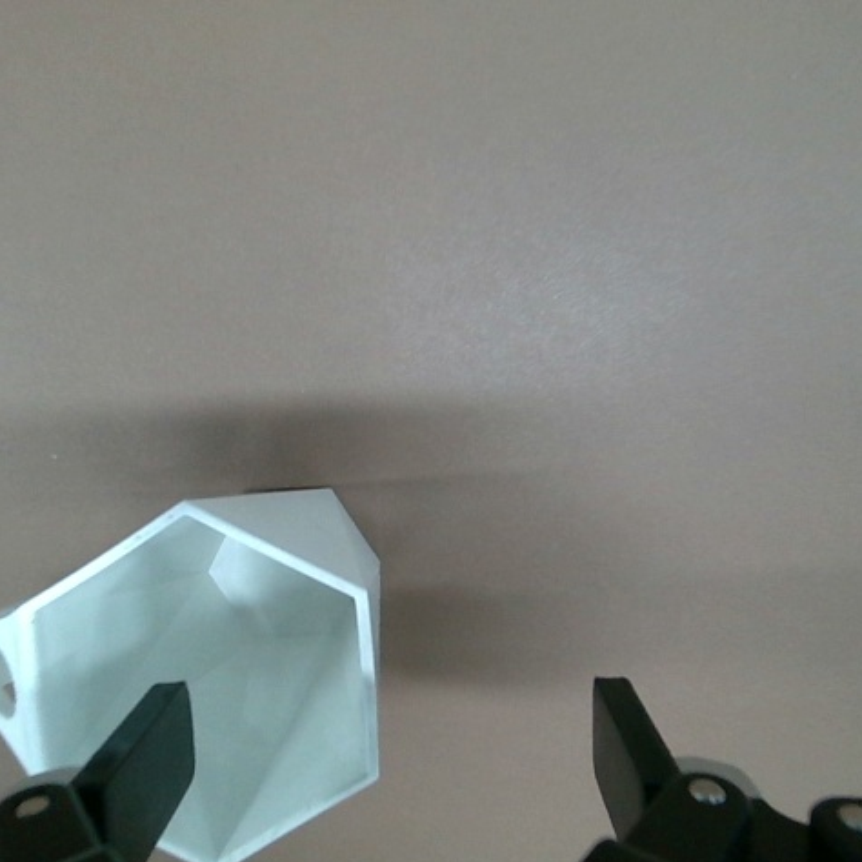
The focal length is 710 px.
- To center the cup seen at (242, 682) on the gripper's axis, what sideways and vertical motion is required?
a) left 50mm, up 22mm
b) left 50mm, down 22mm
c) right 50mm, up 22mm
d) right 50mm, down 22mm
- b
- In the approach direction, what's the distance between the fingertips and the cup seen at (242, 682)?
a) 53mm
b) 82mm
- a
